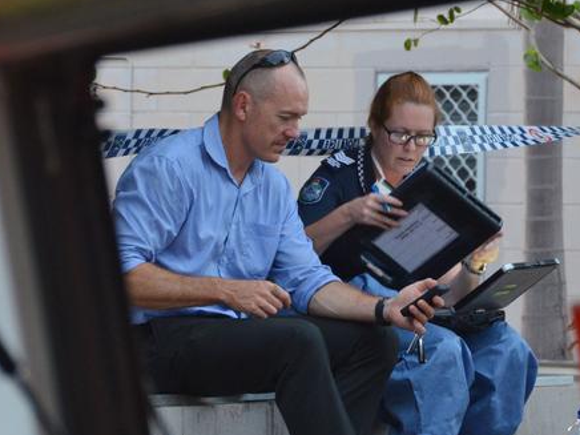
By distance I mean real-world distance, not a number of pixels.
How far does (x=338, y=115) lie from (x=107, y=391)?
803 inches

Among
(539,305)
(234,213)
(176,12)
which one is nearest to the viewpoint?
(176,12)

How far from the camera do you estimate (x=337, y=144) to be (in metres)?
15.3

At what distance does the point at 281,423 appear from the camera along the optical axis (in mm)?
9983

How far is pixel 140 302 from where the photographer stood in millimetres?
8999

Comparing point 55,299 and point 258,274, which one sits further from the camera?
point 258,274

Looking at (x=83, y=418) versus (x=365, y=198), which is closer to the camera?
(x=83, y=418)

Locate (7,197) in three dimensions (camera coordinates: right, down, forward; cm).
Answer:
(-27, -2, 289)

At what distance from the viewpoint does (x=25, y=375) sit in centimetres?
286

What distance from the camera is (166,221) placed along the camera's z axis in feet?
30.7

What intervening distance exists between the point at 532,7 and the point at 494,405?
1.80 metres

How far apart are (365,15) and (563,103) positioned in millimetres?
20254

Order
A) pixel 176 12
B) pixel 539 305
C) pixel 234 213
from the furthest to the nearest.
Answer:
1. pixel 539 305
2. pixel 234 213
3. pixel 176 12

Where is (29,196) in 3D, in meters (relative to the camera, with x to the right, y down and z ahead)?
(-0.25, -0.02, 2.92)

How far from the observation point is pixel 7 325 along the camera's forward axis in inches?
113

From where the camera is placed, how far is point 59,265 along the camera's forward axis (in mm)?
2972

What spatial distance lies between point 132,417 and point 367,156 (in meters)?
7.71

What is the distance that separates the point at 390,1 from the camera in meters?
2.46

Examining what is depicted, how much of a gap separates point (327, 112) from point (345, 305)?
13.8m

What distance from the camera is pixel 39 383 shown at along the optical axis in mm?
2915

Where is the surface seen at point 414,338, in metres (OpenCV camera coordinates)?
(0.43, 0.41, 10.31)

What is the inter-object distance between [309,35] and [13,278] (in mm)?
20141
